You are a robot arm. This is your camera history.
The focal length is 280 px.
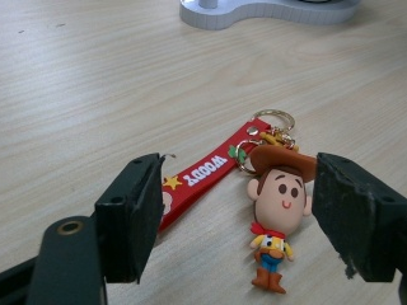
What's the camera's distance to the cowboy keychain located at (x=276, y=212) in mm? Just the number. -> 130
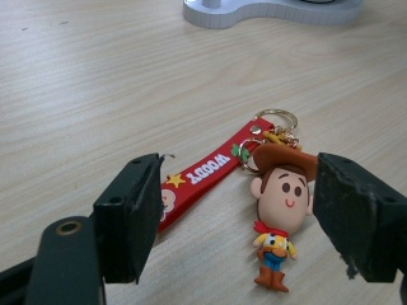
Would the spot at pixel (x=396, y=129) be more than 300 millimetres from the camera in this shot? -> No.
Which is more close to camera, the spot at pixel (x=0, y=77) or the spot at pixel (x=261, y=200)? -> spot at pixel (x=261, y=200)
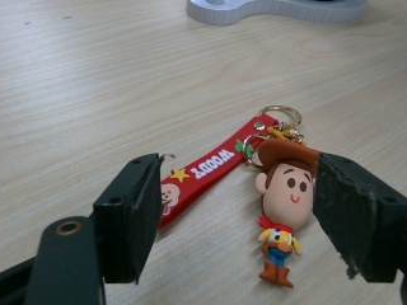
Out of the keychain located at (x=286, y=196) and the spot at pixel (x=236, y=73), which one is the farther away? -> spot at pixel (x=236, y=73)
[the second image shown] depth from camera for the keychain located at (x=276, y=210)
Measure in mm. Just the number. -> 130
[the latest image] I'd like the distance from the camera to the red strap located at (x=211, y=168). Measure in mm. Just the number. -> 154
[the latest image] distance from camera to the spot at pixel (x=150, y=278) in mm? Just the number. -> 122
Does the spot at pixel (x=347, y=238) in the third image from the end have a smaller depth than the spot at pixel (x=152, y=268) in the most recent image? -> Yes.
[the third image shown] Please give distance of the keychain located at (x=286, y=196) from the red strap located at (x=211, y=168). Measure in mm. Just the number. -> 44
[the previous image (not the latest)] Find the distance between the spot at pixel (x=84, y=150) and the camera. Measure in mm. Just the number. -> 168
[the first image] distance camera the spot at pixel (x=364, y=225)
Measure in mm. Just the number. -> 69
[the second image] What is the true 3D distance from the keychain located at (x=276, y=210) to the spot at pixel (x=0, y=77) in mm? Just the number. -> 210
